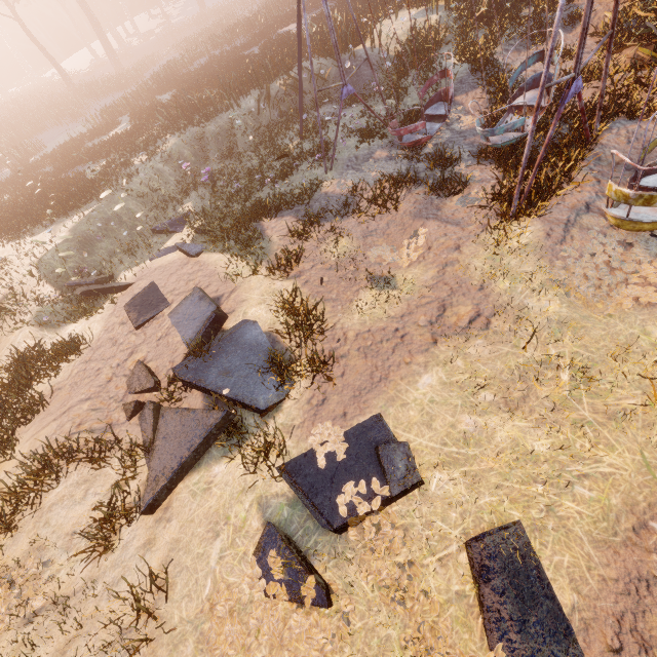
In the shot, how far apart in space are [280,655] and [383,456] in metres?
2.38

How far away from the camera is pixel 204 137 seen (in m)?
14.9

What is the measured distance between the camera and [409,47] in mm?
12906

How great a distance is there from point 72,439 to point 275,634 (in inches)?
204

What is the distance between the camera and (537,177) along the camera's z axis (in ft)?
22.8

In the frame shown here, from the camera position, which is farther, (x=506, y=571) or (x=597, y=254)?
(x=597, y=254)

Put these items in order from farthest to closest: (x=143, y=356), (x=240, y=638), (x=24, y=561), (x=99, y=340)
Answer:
(x=99, y=340) → (x=143, y=356) → (x=24, y=561) → (x=240, y=638)

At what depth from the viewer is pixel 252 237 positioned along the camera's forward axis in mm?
9164

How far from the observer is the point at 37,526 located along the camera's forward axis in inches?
207

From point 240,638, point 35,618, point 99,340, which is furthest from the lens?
point 99,340

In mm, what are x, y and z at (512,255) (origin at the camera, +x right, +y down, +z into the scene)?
(3333, -1328, 5941)

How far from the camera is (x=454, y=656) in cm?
313

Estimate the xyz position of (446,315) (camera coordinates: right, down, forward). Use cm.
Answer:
(201, -22, 561)

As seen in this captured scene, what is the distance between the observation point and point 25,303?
9555mm

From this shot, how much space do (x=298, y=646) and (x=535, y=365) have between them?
4.48 metres

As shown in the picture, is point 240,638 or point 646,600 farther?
point 240,638

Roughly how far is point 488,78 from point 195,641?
579 inches

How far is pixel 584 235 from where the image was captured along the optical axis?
5.77m

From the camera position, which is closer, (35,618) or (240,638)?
(240,638)

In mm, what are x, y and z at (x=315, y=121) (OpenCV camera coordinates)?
(-524, -8442, 13406)

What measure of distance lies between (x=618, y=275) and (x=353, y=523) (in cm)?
559

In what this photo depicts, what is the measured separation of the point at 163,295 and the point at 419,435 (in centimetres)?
767

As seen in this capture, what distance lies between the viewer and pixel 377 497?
4.11m
